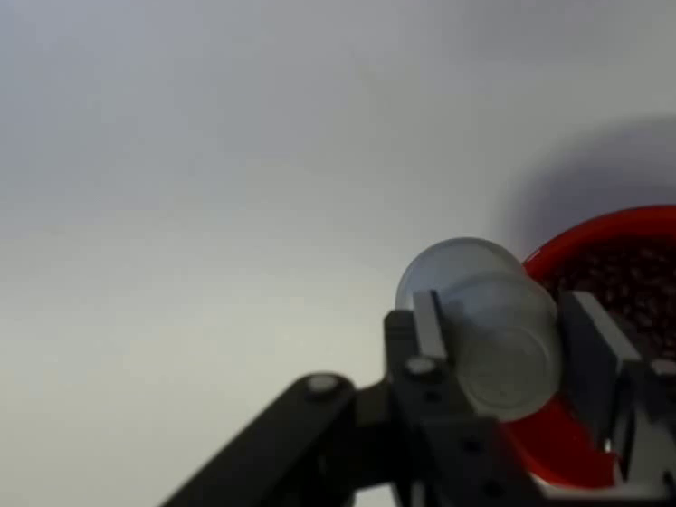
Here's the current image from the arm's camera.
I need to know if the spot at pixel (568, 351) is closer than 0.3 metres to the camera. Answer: yep
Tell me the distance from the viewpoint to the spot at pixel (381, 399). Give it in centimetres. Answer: 12.6 centimetres
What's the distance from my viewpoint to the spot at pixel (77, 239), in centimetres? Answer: 41.7 centimetres
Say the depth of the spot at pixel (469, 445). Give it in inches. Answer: 3.8 inches
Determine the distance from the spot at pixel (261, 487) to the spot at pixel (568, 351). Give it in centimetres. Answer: 9.2 centimetres
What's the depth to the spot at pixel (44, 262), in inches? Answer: 16.9 inches
